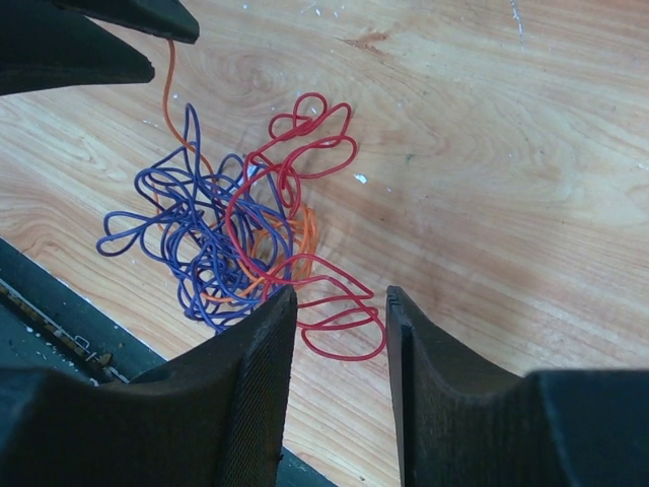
Operator: Find the depth of the spot at pixel (166, 336). A rough figure will do. Say it as you would aloud.
Robot: Ten inches
Operator: Give the depth of the spot at pixel (393, 36) relative to the camera. A rough figure will do. Say it as you would aloud.
Robot: Eight inches
Operator: How far is the spot at pixel (524, 298) from me, looking through this camera? A rough figure will do. Say it as you would aloud.
Robot: Seven inches
Operator: Find the distance between the spot at pixel (224, 137) and the camera. A rough figure will do. Say it as you would aloud.
Robot: Ten inches
Operator: For this image, determine the depth of the spot at pixel (220, 28). A rough figure will do. Say it as you would aloud.
Robot: Ten inches
Operator: nearer the camera? the spot at pixel (279, 260) or the spot at pixel (491, 160)
Robot: The spot at pixel (491, 160)
